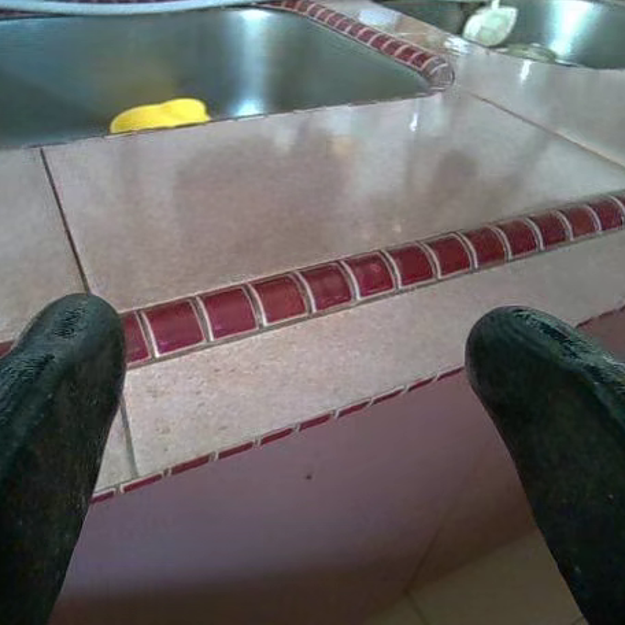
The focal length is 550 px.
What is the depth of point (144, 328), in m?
0.186
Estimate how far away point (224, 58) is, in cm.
62.0
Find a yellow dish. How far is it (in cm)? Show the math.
Pixel: (178, 111)
Edge pixels: (110, 123), (205, 107)
Size in pixels = sqrt((205 - 110)^2 + (123 - 107)^2) = 96 px
Actual size ≈ 10.3 cm
Distance from the camera = focal length * actual size / size in pixels = 550 * 10.3 / 96 = 59.0 cm
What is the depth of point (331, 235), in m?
0.232
